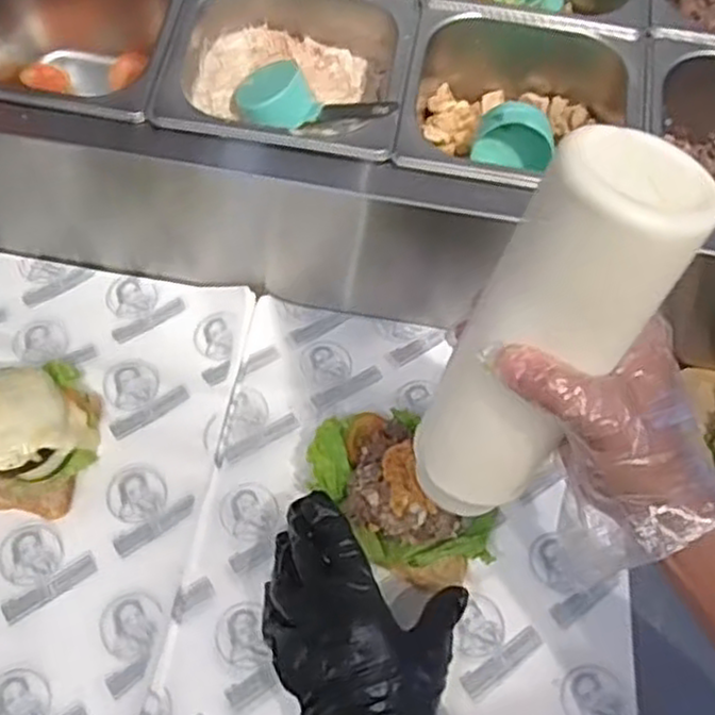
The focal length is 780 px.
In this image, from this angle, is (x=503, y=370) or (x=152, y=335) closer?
(x=503, y=370)

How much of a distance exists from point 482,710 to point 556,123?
0.455m

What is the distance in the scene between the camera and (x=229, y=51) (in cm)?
63.4

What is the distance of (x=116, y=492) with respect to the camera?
560 mm

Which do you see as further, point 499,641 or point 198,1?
point 198,1

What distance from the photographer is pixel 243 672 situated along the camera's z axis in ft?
1.640

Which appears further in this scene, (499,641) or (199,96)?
(199,96)

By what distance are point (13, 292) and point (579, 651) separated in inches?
20.33

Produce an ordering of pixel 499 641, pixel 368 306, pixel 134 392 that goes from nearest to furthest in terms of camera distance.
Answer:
pixel 499 641
pixel 134 392
pixel 368 306

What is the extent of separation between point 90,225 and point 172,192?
0.077m

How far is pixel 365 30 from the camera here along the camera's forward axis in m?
0.638

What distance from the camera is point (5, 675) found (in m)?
0.489

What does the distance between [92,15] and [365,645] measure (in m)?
0.562

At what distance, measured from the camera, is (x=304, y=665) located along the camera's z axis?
1.495ft

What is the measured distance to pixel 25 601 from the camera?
1.690 ft

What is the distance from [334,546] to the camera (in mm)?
479

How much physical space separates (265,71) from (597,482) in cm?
40.6

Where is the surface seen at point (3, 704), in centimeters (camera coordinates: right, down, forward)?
(-22.0, 21.6, 47.9)

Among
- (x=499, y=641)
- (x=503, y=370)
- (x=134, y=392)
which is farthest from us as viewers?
(x=134, y=392)

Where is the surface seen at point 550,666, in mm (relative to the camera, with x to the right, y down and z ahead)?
(128, 206, 519)

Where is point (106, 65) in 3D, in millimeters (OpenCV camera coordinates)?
(-224, -260, 702)

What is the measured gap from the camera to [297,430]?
1.958 ft

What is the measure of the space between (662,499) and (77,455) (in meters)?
0.392
